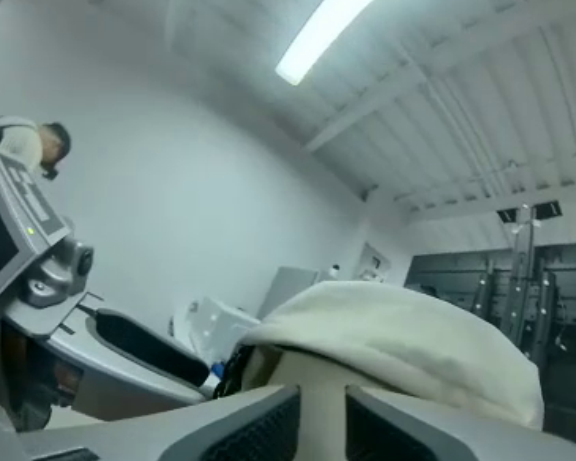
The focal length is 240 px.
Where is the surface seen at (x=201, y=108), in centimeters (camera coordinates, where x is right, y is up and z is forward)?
(-87.0, 120.9, 225.4)

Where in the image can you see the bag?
[412, 344]

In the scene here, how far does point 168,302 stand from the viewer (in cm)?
191.3

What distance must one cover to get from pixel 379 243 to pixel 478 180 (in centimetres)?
134.6

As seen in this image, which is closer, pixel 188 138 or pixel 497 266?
pixel 497 266

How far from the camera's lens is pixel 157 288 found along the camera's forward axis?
189.4 centimetres

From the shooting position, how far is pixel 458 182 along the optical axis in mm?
2224

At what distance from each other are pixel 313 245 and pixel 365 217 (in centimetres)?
77.0

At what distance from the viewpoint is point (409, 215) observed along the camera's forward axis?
3048mm

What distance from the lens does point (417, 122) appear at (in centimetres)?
194.3

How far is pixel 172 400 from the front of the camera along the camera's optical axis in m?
0.112

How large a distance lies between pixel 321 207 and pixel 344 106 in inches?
42.84

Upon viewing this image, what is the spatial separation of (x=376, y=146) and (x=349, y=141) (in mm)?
305

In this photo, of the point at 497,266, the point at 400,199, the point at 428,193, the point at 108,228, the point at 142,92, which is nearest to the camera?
the point at 497,266

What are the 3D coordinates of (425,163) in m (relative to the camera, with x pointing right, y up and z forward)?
(1.447, 0.763, 2.291)

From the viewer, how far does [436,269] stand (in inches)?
42.98

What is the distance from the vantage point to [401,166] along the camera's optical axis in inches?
98.46

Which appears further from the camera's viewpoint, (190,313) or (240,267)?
(240,267)
